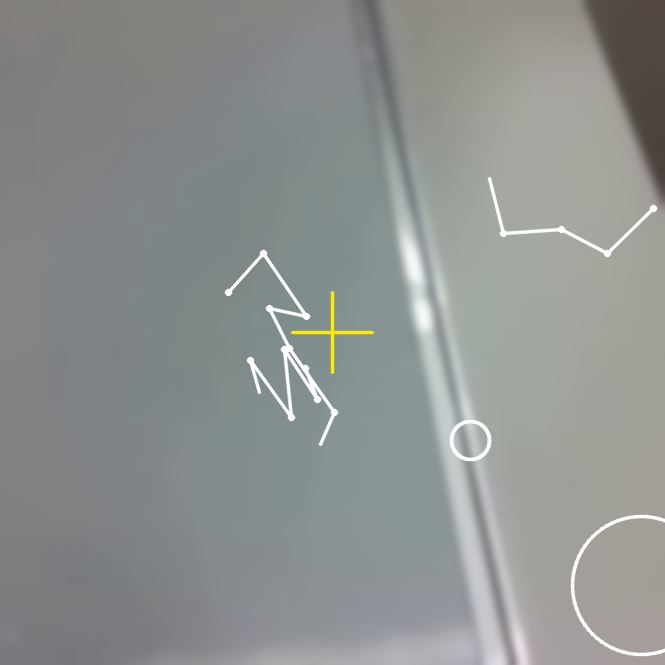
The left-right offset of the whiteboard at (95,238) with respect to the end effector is 11.3 centimetres left.
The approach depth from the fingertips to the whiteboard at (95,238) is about 33.6 centimetres.
